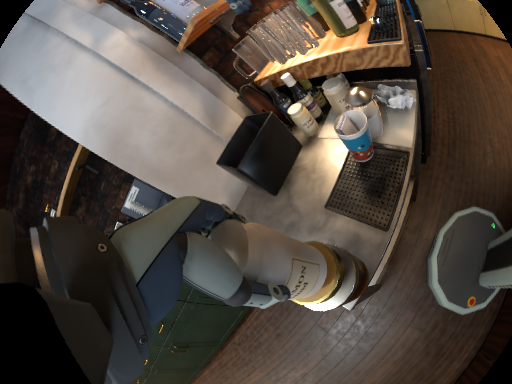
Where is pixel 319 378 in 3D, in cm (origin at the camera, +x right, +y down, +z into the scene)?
(42.8, 125.8, 65.4)

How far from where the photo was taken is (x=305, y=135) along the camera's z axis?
0.581 meters

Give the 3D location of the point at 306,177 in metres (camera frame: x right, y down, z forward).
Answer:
(0.147, -0.042, 0.500)

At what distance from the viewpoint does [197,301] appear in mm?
925

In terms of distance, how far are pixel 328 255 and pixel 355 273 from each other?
0.047 meters

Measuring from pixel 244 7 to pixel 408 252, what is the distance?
4.191ft

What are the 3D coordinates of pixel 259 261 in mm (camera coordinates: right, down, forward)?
(2, 46, 111)

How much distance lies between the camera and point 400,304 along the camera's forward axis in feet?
2.070

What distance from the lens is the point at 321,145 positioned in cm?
51.0

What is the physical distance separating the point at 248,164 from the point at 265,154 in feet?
0.199

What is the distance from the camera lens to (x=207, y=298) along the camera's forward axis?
96.4 centimetres

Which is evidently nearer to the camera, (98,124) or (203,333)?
(98,124)

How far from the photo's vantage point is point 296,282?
0.132 metres

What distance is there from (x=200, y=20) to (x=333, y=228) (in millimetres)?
608

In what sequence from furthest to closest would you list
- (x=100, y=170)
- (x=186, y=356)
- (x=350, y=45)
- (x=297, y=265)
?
(x=186, y=356) > (x=100, y=170) > (x=350, y=45) > (x=297, y=265)

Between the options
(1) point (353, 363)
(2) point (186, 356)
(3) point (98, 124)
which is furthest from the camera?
(2) point (186, 356)

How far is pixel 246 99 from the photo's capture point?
1.891 feet

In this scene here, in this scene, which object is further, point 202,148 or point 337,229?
point 202,148

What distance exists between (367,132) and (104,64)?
75.1 centimetres

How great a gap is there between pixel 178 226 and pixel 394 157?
451mm

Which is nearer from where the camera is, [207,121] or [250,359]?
[207,121]

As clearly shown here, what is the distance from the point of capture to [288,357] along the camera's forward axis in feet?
2.904

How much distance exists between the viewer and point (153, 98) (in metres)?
0.434
